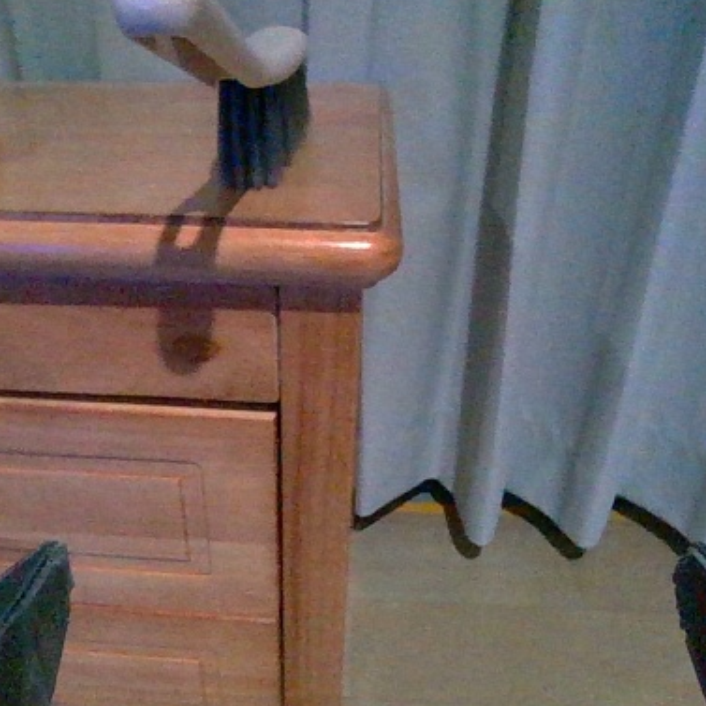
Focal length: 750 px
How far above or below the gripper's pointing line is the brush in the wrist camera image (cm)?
Up: 6.0 cm.
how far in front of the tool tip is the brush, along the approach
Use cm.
16.8 cm.
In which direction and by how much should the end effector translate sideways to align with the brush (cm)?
Left: 4.9 cm.
